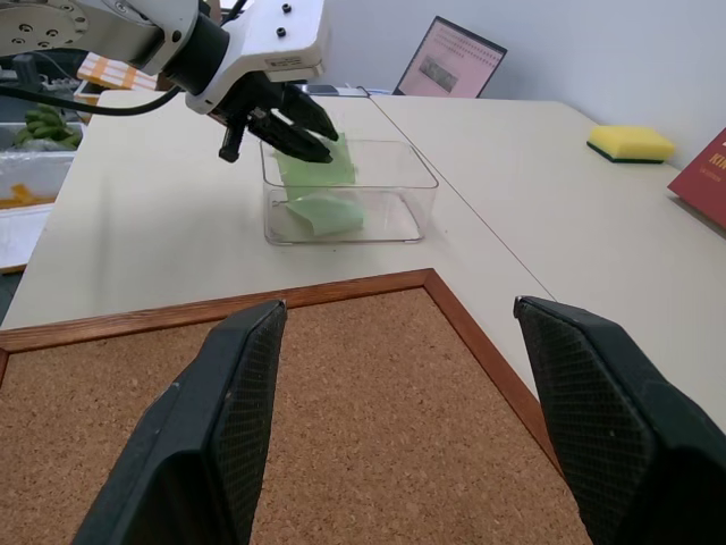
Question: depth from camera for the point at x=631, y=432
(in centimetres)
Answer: 6 centimetres

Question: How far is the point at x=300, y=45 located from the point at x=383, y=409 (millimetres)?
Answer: 208 millimetres

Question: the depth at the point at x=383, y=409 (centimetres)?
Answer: 24 centimetres

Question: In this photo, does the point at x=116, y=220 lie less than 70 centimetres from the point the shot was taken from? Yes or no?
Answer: yes

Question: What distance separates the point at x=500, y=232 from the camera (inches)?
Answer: 17 inches

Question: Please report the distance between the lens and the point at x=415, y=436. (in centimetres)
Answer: 23 centimetres

